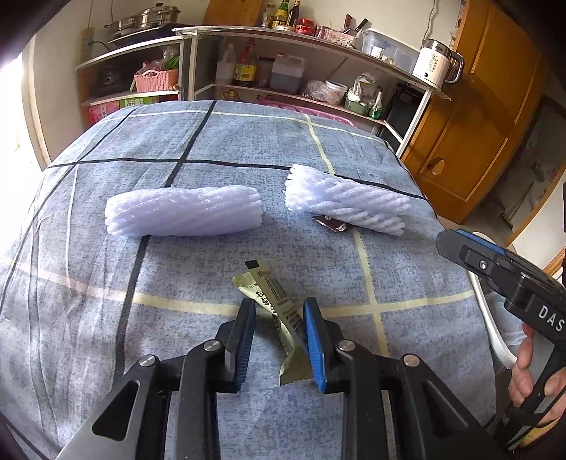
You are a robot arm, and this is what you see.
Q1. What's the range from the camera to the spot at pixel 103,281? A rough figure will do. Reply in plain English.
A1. Seen from the camera, the spot at pixel 103,281 lies at a depth of 4 inches.

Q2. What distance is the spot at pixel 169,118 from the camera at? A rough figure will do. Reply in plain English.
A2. The scene depth at the spot at pixel 169,118 is 11 inches.

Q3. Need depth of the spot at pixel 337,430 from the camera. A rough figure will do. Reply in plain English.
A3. The camera is separated from the spot at pixel 337,430 by 3 inches.

